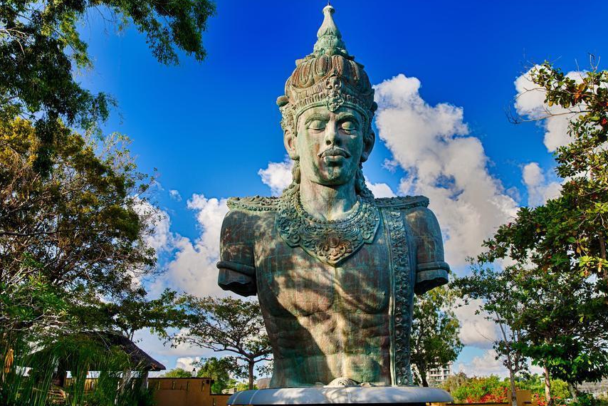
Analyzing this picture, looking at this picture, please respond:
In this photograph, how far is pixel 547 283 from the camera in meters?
18.5

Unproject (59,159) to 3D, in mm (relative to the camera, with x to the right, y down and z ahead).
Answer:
(-7850, -1403, 18082)

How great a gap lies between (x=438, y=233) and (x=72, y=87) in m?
6.88

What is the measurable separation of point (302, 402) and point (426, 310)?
17796 millimetres

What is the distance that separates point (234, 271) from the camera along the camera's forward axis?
866cm

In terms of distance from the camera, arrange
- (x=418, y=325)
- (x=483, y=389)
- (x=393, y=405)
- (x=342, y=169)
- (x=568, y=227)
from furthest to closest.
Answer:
(x=483, y=389) → (x=418, y=325) → (x=568, y=227) → (x=342, y=169) → (x=393, y=405)

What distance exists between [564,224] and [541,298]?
9.77 metres

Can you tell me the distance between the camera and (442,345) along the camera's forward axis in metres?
24.3

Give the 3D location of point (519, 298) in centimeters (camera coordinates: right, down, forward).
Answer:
(746, 329, 1895)

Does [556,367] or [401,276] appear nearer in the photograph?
[401,276]

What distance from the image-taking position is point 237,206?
929 cm

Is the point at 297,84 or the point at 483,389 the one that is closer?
the point at 297,84

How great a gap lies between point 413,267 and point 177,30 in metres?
5.70

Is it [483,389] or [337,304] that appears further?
[483,389]

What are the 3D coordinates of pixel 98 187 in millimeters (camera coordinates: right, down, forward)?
(-6690, -496, 18301)

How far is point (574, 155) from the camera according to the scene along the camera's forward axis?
13.5 meters

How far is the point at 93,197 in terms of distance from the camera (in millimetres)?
17574

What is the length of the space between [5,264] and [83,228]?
2376 mm

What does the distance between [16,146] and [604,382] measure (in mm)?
37465

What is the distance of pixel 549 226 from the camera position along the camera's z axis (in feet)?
38.0

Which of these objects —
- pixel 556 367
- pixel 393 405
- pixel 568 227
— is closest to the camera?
pixel 393 405

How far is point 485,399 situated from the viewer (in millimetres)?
27884

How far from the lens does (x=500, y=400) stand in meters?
25.6
